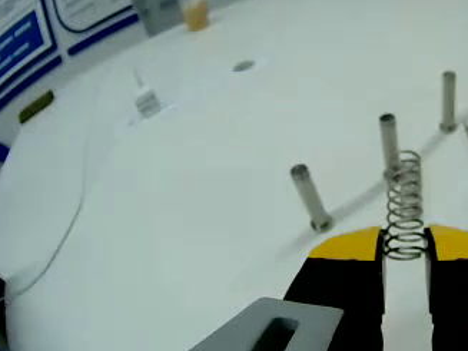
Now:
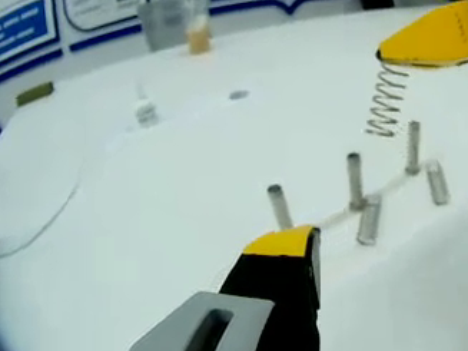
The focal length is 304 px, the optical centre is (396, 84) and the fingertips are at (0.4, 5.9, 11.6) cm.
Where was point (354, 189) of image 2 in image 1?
[389, 156]
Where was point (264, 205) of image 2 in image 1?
[289, 189]
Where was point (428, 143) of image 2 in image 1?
[461, 95]
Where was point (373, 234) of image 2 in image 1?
[418, 205]
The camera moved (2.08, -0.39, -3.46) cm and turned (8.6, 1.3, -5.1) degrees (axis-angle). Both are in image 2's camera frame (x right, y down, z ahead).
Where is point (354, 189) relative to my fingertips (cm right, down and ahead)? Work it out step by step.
Match in image 1: (389, 156)
Lens distortion: too large to triangulate
Depth by eye ≈ 25.0 cm
Right of the camera ≈ -3.7 cm
Down from the camera ≈ 9.1 cm
Offset = (right, down, depth) - fingertips = (-3.7, 9.1, 25.0) - (0.4, 5.9, 11.6) = (-4.1, 3.2, 13.4) cm
Between the fingers? no
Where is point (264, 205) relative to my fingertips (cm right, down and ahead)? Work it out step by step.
Match in image 1: (289, 189)
Lens distortion: too large to triangulate
Depth by eye ≈ 25.4 cm
Right of the camera ≈ -12.6 cm
Down from the camera ≈ 11.5 cm
Offset = (right, down, depth) - fingertips = (-12.6, 11.5, 25.4) - (0.4, 5.9, 11.6) = (-13.0, 5.6, 13.8) cm
Between the fingers? no
